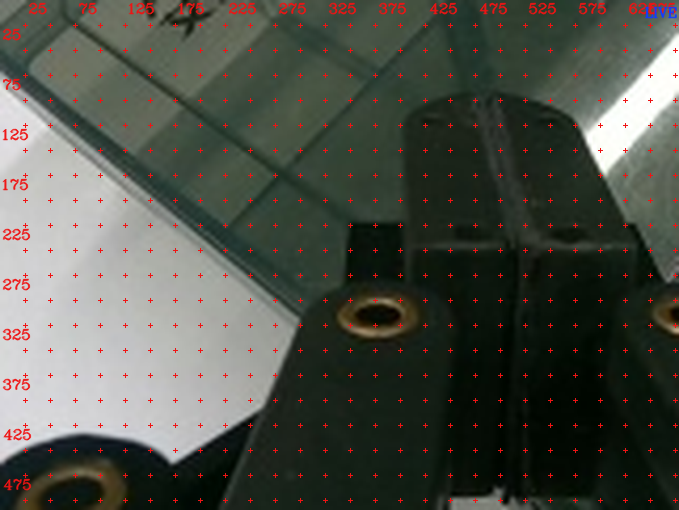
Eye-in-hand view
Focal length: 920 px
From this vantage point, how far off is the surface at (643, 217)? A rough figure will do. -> ~15 cm
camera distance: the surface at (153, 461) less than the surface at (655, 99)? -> Yes
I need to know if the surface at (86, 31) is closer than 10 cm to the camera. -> No
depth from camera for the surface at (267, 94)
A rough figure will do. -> ~19 cm
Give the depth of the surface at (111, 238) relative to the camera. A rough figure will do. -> ~19 cm
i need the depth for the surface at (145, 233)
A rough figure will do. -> ~19 cm
